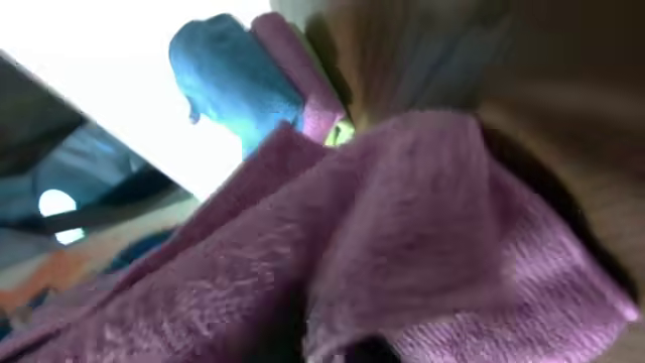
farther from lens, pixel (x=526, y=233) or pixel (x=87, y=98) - Pixel (x=87, y=98)
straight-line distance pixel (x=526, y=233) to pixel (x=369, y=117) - 150 millimeters
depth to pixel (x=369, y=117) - 224 millimeters
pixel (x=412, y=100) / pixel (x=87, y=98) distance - 577 millimeters
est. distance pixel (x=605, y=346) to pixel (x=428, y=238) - 53 millimeters
